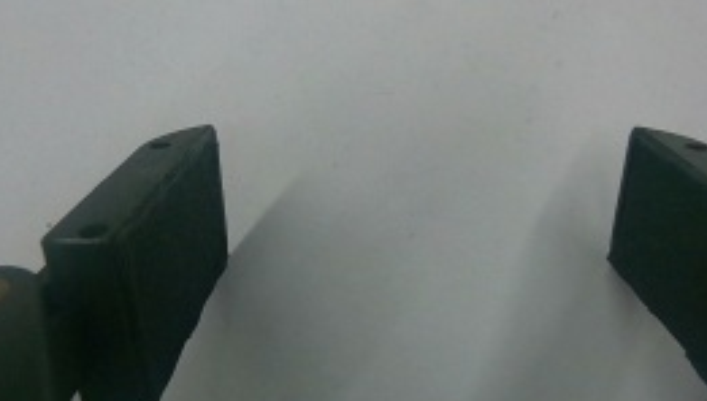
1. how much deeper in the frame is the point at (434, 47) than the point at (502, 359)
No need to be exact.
3 cm.
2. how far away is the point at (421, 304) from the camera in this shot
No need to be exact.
10 cm.
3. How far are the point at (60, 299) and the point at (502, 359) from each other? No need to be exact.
7 cm.
